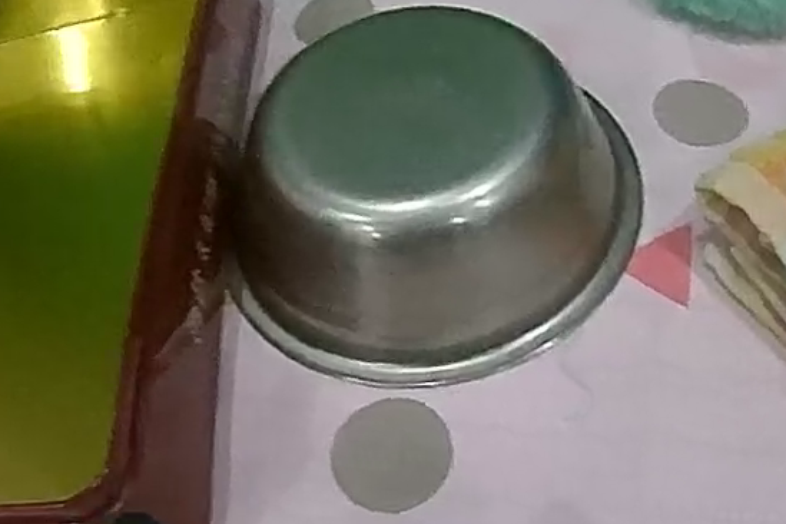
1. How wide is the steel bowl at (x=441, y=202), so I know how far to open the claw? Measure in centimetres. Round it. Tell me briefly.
About 12 cm, judging by the image.
